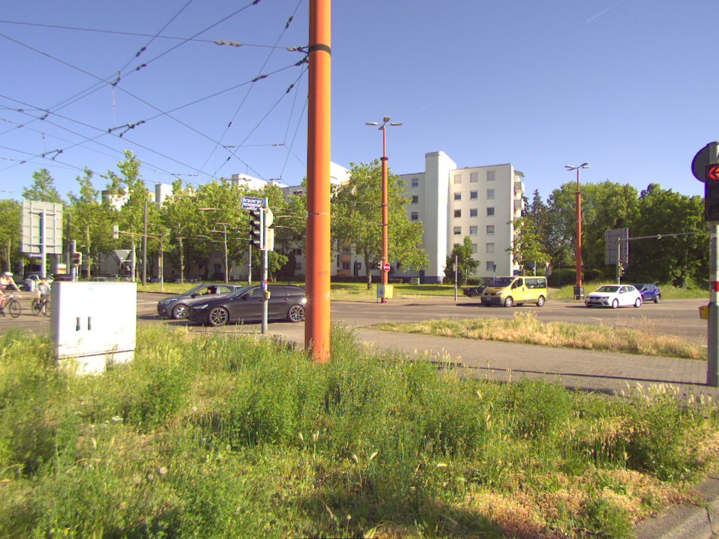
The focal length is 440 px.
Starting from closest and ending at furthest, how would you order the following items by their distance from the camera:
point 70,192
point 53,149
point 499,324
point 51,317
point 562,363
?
point 51,317
point 562,363
point 499,324
point 53,149
point 70,192

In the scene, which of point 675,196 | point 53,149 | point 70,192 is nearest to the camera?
point 53,149

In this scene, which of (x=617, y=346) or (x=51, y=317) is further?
(x=617, y=346)

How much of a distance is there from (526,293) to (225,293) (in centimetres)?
2057

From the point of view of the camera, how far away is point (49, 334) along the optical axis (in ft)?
21.0

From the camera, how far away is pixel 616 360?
8.32 m

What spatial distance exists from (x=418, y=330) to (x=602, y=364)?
5.47 m

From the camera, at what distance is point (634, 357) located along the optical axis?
8822 millimetres

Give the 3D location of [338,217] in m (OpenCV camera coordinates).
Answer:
(-2.63, -6.14, 54.35)

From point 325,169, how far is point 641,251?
2566 inches

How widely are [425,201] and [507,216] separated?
12.8 meters

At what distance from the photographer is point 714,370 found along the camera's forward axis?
7.53 m

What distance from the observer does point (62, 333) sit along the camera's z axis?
6324 mm

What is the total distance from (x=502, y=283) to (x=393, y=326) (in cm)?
1744

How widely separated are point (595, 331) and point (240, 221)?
167 ft

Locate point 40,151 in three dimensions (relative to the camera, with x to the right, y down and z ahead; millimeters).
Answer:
(-10451, -3721, 14114)

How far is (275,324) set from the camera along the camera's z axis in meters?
14.6

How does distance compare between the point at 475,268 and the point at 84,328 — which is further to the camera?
the point at 475,268

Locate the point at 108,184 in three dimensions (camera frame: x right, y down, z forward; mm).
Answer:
(-24767, -8086, 42717)

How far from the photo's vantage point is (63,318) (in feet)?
20.8

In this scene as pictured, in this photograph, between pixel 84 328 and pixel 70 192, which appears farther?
pixel 70 192

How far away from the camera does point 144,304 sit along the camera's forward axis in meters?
25.0

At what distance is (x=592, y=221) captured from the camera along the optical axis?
78.2m
